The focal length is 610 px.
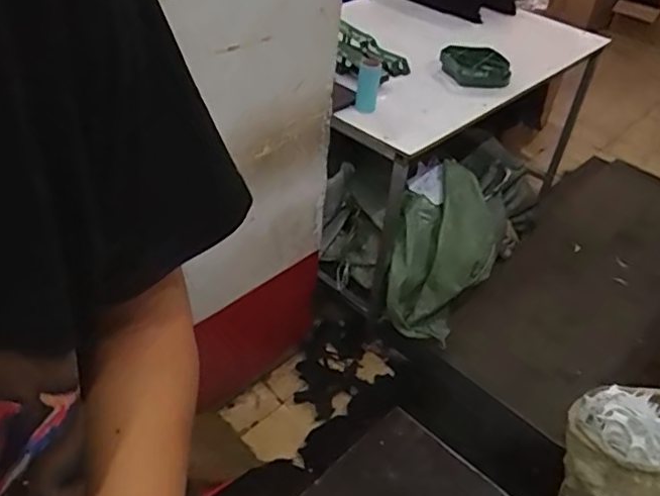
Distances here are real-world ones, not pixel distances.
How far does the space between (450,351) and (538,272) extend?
0.595 m

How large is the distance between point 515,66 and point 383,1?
21.79 inches

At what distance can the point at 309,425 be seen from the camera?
1.800 meters

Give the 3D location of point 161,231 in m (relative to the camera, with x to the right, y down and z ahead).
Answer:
(-0.102, -0.010, 0.370)

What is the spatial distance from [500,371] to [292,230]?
840 mm

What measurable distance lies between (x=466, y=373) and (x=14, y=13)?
1778 mm

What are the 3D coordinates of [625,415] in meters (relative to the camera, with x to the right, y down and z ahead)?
(0.455, 0.258, 0.933)

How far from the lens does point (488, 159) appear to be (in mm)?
2086

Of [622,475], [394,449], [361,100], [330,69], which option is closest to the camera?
[394,449]

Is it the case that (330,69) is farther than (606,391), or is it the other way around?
(330,69)

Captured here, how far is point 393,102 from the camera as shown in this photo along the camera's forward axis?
1769mm

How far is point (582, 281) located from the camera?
228.8 cm

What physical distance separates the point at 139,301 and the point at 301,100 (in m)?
1.028

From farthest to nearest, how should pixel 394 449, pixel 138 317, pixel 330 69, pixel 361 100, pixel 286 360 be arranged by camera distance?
pixel 286 360 → pixel 361 100 → pixel 330 69 → pixel 394 449 → pixel 138 317

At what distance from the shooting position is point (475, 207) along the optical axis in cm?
194.0

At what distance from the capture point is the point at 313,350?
2013mm

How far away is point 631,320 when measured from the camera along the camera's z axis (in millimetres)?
2154

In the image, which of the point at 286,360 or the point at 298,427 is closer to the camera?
the point at 298,427

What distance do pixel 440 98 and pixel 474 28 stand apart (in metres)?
0.452

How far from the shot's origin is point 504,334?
6.719 ft

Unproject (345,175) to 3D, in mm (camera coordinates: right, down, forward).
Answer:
(55, -255, 2129)

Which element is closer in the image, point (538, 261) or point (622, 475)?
point (622, 475)

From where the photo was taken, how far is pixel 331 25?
4.365 feet
